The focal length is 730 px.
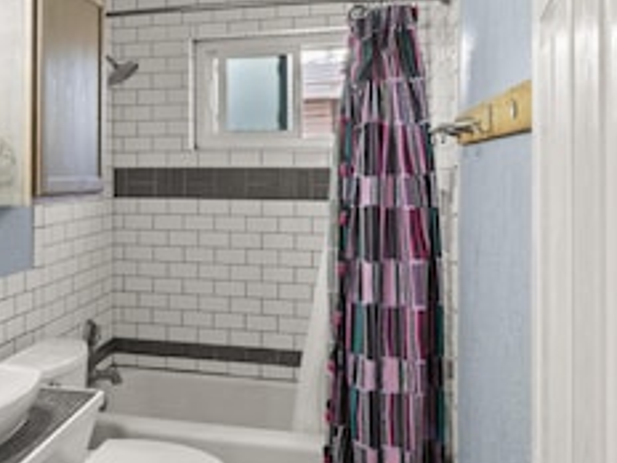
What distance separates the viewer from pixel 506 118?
1.68m

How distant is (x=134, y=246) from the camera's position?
12.1 feet

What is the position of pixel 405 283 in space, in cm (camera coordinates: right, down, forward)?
(31, 18, 279)

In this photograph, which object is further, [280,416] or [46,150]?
[280,416]

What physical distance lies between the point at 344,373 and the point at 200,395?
3.47ft

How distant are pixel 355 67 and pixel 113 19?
1413mm

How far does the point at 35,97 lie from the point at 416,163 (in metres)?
1.41

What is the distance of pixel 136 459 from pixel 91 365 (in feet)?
2.87

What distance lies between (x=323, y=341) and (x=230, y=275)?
0.71 m

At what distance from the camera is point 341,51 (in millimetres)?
3578

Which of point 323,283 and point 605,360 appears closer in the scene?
point 605,360

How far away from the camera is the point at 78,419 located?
185 cm

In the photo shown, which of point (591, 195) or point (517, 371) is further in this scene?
point (517, 371)

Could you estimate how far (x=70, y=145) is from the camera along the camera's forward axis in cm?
224

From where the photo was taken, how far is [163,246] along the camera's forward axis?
3678 mm

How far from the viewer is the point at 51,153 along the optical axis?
2.10 m

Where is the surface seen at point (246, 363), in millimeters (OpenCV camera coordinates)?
(-341, 649, 3695)

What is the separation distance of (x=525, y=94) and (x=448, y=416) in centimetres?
168

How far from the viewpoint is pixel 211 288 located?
368cm

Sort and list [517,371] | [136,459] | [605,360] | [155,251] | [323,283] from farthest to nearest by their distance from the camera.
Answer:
1. [155,251]
2. [323,283]
3. [136,459]
4. [517,371]
5. [605,360]

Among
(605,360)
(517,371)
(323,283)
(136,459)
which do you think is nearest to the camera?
(605,360)

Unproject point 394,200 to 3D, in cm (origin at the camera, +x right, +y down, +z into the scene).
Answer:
(28, -12, 279)

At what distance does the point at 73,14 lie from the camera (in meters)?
2.23
